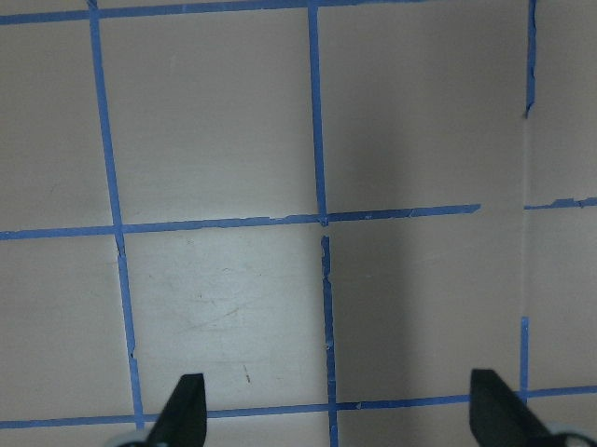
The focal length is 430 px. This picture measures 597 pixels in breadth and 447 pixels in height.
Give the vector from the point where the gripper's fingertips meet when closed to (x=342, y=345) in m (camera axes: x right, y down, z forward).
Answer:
(0.039, 0.092, 0.373)

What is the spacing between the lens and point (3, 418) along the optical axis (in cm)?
54.0

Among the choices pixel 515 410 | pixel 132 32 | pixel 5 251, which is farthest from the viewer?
pixel 5 251

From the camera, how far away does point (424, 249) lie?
1.701 ft

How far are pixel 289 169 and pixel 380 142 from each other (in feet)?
0.358

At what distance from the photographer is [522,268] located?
524 millimetres

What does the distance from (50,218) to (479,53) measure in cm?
52.9

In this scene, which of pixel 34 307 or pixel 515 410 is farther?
pixel 34 307

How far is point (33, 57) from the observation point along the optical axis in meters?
0.481

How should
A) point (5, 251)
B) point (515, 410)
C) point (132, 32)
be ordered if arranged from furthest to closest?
point (5, 251) → point (132, 32) → point (515, 410)

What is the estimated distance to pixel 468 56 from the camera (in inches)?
19.24

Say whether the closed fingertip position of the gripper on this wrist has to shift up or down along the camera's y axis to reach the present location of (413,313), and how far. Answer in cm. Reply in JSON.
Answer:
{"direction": "down", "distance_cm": 5.1}

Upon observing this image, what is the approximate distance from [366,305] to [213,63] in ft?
1.097

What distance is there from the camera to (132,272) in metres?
0.517

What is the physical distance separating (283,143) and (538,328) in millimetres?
387

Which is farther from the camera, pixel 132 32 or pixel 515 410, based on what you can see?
pixel 132 32

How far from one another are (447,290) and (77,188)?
45.4 centimetres

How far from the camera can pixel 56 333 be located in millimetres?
526

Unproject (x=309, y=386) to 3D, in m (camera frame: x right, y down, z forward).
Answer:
(0.010, 0.201, 0.540)

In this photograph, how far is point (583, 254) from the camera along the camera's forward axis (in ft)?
1.714

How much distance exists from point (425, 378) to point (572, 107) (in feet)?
1.203

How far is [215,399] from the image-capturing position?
0.540 m

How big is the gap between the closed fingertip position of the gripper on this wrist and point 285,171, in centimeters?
36.4

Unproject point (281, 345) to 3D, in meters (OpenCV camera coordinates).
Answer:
(-0.025, 0.149, 0.532)

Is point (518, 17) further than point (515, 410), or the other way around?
point (518, 17)

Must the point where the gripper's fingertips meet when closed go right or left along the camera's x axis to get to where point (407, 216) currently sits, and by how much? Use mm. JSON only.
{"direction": "right", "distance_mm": 113}

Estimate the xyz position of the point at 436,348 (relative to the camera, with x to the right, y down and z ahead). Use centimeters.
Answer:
(16.7, 15.3, 53.6)
